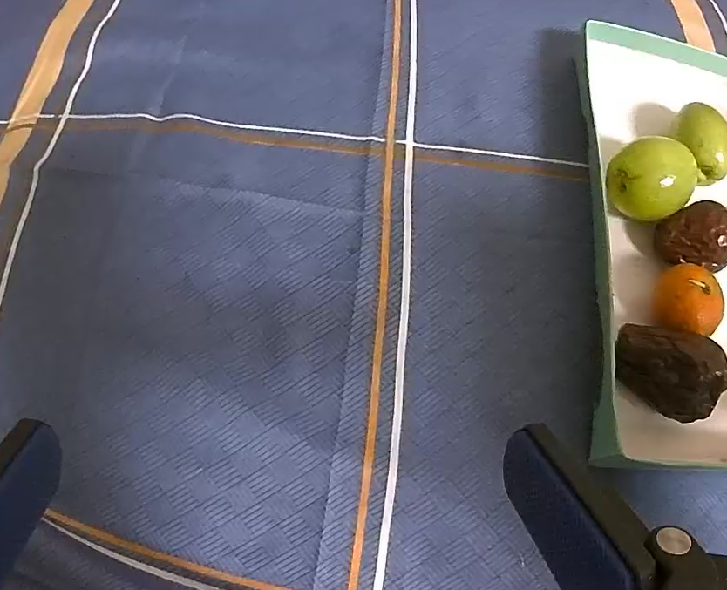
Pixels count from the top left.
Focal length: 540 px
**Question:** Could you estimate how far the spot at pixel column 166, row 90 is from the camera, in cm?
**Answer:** I'd say 27.2 centimetres.

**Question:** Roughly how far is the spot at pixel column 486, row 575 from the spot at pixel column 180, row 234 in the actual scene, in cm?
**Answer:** My estimate is 20.2 centimetres.

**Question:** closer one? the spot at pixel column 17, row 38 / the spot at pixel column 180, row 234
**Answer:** The spot at pixel column 180, row 234 sits closer.

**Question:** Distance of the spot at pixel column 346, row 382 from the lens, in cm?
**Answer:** 21.6 centimetres.

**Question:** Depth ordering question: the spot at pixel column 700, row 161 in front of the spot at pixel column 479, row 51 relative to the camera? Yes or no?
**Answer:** Yes.

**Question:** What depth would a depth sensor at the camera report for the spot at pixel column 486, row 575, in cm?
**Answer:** It's about 18.6 centimetres away.

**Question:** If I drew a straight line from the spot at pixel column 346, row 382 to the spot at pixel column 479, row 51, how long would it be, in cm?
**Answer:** About 20.0 centimetres.

